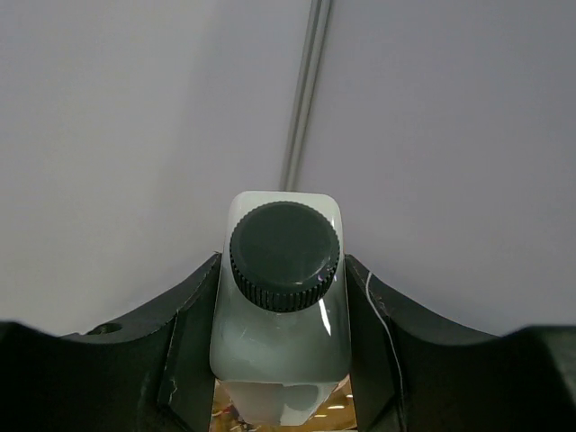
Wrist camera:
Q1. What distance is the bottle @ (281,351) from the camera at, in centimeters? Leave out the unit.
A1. 11

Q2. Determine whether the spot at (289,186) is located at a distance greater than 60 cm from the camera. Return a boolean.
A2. True

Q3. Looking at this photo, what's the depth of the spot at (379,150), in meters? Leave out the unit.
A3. 0.66

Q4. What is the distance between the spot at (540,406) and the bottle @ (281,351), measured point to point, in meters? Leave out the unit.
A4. 0.08

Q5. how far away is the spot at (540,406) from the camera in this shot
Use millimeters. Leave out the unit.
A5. 37

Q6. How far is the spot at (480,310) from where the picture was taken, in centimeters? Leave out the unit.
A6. 67

